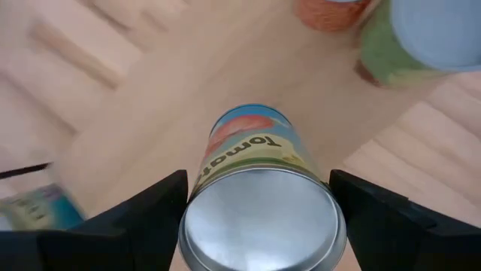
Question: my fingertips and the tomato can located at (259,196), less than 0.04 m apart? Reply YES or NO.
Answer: YES

